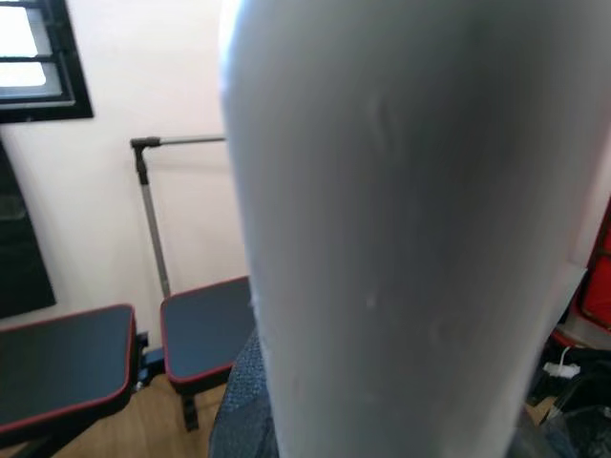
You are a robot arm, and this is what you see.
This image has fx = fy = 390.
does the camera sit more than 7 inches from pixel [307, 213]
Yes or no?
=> No
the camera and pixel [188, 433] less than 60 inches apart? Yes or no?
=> Yes
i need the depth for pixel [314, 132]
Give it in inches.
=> 2.7 inches, roughly.
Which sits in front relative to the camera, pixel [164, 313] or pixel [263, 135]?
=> Pixel [263, 135] is in front.
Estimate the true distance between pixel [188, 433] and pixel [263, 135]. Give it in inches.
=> Close to 46.6 inches.
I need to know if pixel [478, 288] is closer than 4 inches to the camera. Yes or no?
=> Yes
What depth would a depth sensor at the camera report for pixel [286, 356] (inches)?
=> The depth is 3.3 inches.
